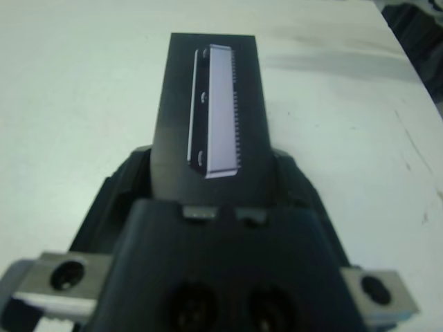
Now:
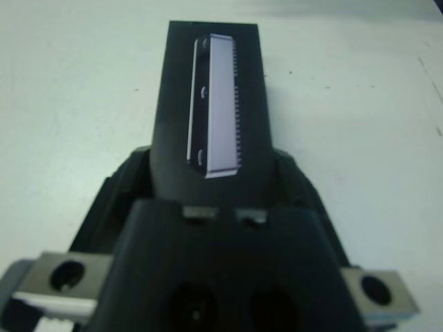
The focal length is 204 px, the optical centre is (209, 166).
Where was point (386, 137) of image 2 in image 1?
[362, 163]
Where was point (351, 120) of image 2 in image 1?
[335, 148]
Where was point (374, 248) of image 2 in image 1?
[345, 241]
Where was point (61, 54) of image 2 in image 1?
[125, 78]
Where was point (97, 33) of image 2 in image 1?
[153, 68]
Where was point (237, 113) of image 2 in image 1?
moved
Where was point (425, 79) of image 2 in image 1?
[399, 126]
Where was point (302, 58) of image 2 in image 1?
[302, 102]
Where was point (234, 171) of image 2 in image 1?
moved
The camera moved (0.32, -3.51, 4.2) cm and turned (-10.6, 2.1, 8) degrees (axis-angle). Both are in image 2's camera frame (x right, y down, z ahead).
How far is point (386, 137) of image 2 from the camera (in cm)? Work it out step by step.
In image 1: (362, 163)
Lens distortion: small
Without the rotation = (362, 163) rotated by (10.6, -2.1, -8) degrees = (350, 104)
Shift in x = 350 - 386 = -36 px
Pixels from centre = 350 - 209 = 141 px
Depth = (focal length * move right - pixels from centre * move ahead) / shift = (204 * 0.32 - 141 * 4.2) / (-36) = (65.28 - 592.2) / (-36) = -526.92 / (-36) = 14.6 cm
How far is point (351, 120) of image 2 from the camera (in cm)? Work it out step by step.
In image 1: (335, 148)
Lens distortion: small
Without the rotation = (335, 148) rotated by (10.6, -2.1, -8) degrees = (323, 92)
Shift in x = 323 - 351 = -28 px
Pixels from centre = 323 - 209 = 114 px
Depth = (focal length * move right - pixels from centre * move ahead) / shift = (204 * 0.32 - 114 * 4.2) / (-28) = (65.28 - 478.8) / (-28) = -413.52 / (-28) = 14.8 cm
